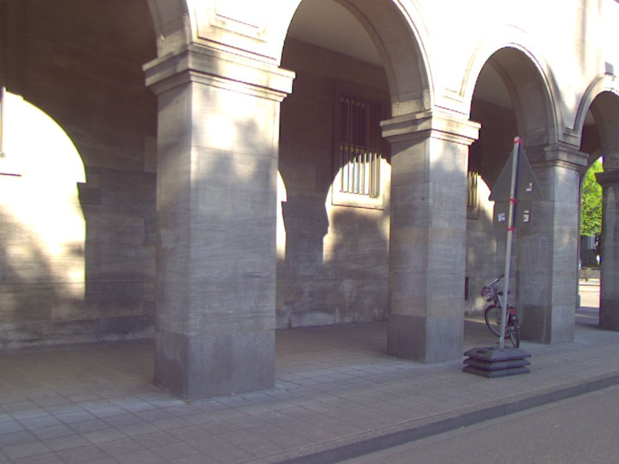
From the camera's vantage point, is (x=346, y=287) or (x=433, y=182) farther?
(x=346, y=287)

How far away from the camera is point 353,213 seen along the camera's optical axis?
491 inches

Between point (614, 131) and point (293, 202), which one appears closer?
point (293, 202)

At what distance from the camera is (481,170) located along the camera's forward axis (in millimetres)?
15478

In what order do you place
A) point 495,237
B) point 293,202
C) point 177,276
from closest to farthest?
point 177,276 → point 293,202 → point 495,237

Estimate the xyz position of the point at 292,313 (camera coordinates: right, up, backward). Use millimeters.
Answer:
(-325, -1468, -11317)

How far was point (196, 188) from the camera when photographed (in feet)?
19.6

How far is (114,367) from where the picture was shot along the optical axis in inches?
278

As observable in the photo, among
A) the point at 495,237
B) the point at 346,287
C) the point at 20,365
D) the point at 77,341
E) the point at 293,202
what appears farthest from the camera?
the point at 495,237

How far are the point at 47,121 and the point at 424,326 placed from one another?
5.87 metres

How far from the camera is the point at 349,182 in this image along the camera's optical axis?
41.9 feet

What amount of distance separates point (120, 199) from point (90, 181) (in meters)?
0.51

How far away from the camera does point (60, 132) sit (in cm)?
848

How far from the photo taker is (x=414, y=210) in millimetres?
8733

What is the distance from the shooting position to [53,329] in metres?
8.32

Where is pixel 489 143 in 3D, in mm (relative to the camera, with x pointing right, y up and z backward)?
(4508, 2126, -15812)

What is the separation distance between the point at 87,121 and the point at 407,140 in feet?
15.1

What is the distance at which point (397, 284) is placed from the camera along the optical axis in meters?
8.89

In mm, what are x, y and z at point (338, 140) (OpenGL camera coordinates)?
(547, 1719, -12167)

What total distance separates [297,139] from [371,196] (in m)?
2.20

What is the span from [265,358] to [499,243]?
9808 millimetres

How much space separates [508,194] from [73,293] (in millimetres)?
6156

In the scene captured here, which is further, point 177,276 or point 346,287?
point 346,287
